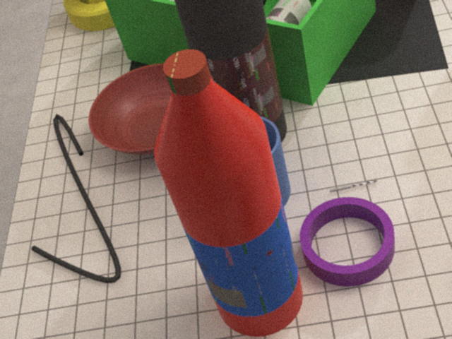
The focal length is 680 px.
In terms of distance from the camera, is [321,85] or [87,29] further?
[87,29]

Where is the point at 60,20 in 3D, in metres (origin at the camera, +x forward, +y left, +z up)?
(1.101, 0.269, 0.242)

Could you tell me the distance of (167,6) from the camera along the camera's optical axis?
86.0 centimetres

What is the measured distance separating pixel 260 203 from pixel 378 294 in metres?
0.208

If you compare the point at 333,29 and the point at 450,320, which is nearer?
the point at 450,320

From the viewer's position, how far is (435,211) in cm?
71.5

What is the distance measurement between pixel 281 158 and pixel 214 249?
194 mm

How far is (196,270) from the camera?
72.7 centimetres

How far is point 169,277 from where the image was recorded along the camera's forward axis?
72.9 cm

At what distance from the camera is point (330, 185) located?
76.6cm

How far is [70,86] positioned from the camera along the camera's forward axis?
0.981m

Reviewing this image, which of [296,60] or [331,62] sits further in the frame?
[331,62]

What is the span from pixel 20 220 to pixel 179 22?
31.8 cm

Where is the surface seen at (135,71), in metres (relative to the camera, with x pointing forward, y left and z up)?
(0.909, 0.121, 0.131)

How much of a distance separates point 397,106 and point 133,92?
1.132ft

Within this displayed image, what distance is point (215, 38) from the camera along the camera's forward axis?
684 millimetres

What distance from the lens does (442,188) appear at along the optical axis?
73.2cm
